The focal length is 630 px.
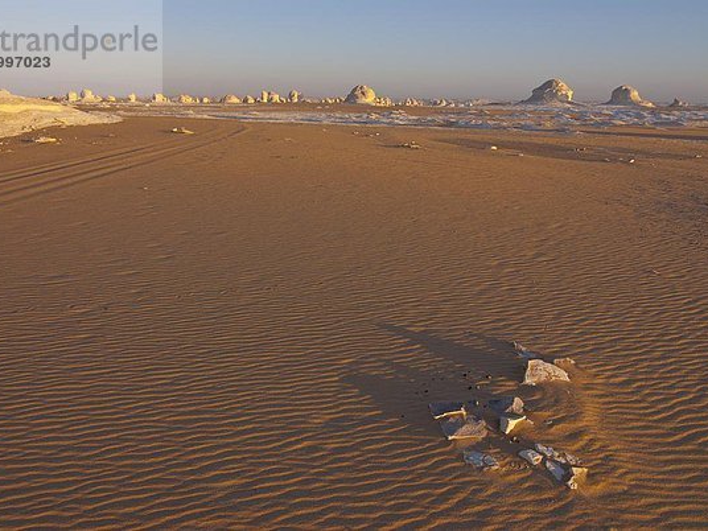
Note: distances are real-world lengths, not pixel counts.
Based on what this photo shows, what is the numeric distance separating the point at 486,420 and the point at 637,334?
3580 mm

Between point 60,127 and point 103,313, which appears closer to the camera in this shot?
point 103,313

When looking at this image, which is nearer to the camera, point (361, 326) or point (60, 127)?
point (361, 326)

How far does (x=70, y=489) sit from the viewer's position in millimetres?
4854

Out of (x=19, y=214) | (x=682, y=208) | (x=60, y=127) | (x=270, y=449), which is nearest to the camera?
(x=270, y=449)

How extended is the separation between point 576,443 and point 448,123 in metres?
57.2

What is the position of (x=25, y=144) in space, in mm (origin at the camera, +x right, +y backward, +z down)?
(-14815, -28656, -5456)

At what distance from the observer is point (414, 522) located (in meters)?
4.64

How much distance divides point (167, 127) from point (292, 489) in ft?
140

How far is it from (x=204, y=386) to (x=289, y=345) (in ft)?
4.64

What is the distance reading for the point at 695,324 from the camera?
8.86m

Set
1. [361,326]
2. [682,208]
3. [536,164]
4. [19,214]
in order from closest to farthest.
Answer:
[361,326] → [19,214] → [682,208] → [536,164]

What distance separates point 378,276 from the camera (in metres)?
10.8

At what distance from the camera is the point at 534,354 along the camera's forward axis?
24.5 feet

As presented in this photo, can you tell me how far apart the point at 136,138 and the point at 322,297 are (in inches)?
1140

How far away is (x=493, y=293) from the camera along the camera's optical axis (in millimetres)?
9966

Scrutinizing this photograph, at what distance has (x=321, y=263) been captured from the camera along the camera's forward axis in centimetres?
1148

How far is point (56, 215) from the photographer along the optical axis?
590 inches

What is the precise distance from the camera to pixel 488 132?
49.1 meters

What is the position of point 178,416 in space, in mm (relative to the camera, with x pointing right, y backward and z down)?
(-1654, -5987, 1429)

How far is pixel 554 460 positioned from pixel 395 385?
76.0 inches

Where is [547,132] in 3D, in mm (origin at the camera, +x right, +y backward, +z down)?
(15298, -49842, -10496)

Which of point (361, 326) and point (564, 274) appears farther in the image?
point (564, 274)
